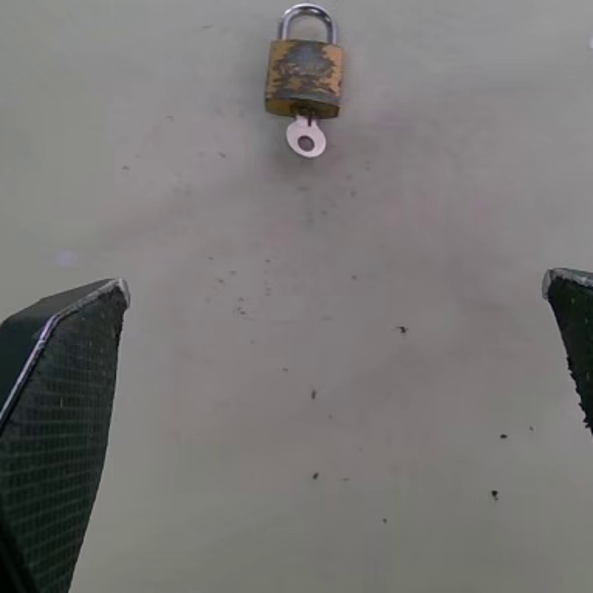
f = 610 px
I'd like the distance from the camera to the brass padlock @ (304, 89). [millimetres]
184

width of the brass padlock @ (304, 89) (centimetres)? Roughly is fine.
2

